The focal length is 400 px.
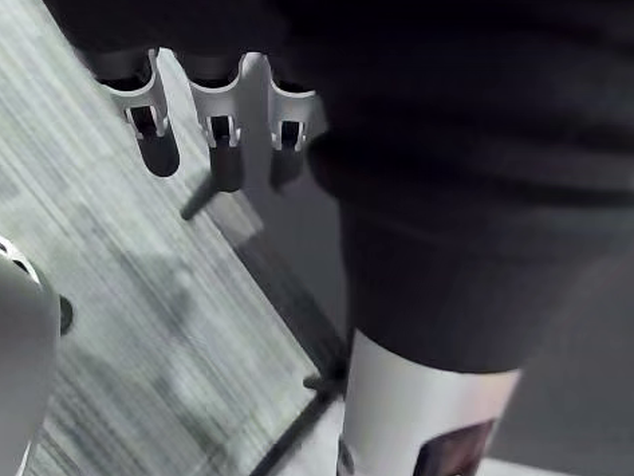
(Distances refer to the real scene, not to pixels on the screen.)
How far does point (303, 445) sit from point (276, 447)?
0.064m

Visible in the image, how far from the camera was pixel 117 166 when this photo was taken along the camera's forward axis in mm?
634

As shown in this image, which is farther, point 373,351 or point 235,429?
point 235,429

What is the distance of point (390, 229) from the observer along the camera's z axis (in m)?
0.063

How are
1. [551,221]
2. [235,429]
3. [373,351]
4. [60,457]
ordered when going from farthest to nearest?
1. [235,429]
2. [60,457]
3. [373,351]
4. [551,221]

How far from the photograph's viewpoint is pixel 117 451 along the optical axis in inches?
22.41

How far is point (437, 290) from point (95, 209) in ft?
2.131

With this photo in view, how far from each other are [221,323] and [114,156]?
12.69 inches

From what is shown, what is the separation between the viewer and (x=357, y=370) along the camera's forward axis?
0.087 metres

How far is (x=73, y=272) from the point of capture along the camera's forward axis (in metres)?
0.575

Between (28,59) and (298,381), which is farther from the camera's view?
(298,381)

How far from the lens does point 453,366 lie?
73mm

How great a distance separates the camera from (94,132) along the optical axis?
623mm

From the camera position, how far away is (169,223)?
66.7 centimetres

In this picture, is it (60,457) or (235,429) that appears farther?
(235,429)

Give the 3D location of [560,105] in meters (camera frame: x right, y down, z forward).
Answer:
(0.028, -0.015, 0.048)

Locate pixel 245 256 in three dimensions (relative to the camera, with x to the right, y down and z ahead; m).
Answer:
(-0.131, 0.034, 0.733)

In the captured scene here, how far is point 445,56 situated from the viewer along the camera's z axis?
5.0 centimetres

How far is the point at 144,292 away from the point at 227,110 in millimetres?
556

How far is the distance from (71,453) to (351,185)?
0.658 m

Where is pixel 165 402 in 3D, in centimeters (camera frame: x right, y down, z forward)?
(-23.4, 25.3, 61.5)

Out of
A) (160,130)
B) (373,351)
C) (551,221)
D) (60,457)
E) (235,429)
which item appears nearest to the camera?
(551,221)

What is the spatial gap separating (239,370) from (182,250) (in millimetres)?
227
